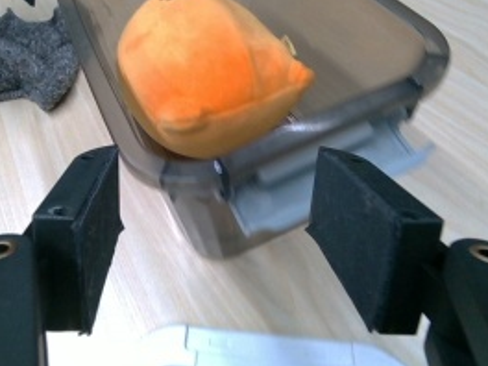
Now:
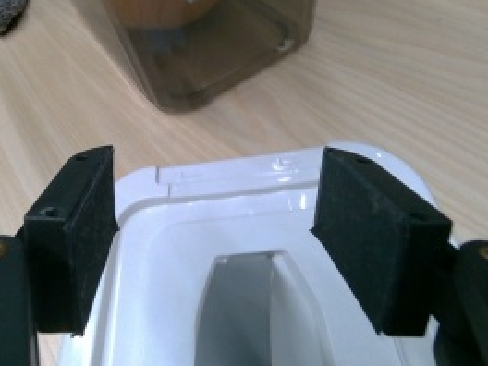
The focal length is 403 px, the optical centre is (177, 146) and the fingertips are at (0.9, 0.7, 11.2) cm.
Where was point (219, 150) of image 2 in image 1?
[247, 313]
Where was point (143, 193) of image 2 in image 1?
[170, 356]
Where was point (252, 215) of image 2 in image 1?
out of view
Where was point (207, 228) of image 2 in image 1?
out of view
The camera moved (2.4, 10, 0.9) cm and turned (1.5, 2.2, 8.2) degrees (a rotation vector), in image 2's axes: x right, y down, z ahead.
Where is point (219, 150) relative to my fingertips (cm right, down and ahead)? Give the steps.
Match in image 1: (247, 313)
Lens distortion: small
Corrected for the turn = (247, 313) rotated by (-1.5, -2.2, -8.2) degrees = (256, 314)
Shift in y = 314 - 150 = 164 px
Pixels from centre = 314 - 146 = 168 px
Depth = (focal length · move down - pixels from centre · move ahead) / shift = (403 · 10 - 168 · 0.9) / 164 = (4030 - 151.2) / 164 = 3878.8 / 164 = 23.7 cm
Right of the camera = (x - centre x) · depth / focal length = (219 - 177) · 23.7 / 403 = 2.5 cm
Down from the camera = (y - centre y) · depth / focal length = (150 - 146) · 23.7 / 403 = 0.2 cm
From the fingertips = (right, down, depth) - fingertips = (2.5, 0.2, 23.7) - (0.9, 0.7, 11.2) = (1.6, -0.5, 12.5) cm
If I closed now, would that point be between the fingertips? no
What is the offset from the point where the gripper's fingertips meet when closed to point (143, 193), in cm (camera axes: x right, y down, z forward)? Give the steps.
Match in image 1: (170, 356)
Lens distortion: small
Corrected for the turn = (170, 356) rotated by (-1.5, -2.2, -8.2) degrees = (186, 370)
Shift in y = 370 - 193 = 177 px
Pixels from centre = 370 - 146 = 224 px
Depth = (focal length · move down - pixels from centre · move ahead) / shift = (403 · 10 - 224 · 0.9) / 177 = (4030 - 201.6) / 177 = 3828.4 / 177 = 21.6 cm
Right of the camera = (x - centre x) · depth / focal length = (143 - 177) · 21.6 / 403 = -1.8 cm
Down from the camera = (y - centre y) · depth / focal length = (193 - 146) · 21.6 / 403 = 2.5 cm
From the fingertips = (right, down, depth) - fingertips = (-1.8, 2.5, 21.6) - (0.9, 0.7, 11.2) = (-2.7, 1.8, 10.4) cm
If I closed now, would that point be between the fingertips? no
